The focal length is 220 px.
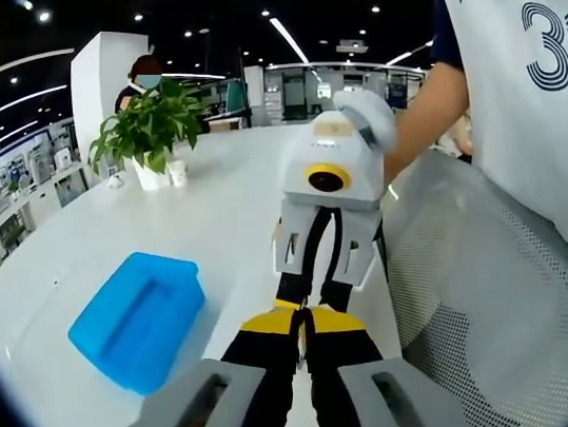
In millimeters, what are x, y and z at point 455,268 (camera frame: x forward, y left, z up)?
(194, -195, -65)

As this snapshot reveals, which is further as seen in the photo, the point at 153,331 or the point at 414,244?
the point at 414,244

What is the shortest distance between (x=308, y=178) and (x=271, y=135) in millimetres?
1277

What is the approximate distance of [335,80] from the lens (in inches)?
191.12

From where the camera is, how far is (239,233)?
0.387 metres

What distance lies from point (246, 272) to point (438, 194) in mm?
283

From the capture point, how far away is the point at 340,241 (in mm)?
167

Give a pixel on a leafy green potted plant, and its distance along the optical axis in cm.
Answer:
(148, 128), 45.9 cm

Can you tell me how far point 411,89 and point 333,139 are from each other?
249.31 inches

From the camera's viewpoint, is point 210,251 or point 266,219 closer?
point 210,251

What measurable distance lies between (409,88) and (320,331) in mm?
6419

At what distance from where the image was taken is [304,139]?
5.11 inches

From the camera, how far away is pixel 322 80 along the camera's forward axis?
192.41 inches

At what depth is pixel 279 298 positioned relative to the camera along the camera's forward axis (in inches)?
6.36

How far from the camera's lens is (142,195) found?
0.609 meters

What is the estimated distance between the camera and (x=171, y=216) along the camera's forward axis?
1.531 feet

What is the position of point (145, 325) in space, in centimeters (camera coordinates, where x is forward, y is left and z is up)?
(21.3, 17.5, -13.9)

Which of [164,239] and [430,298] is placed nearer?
[430,298]
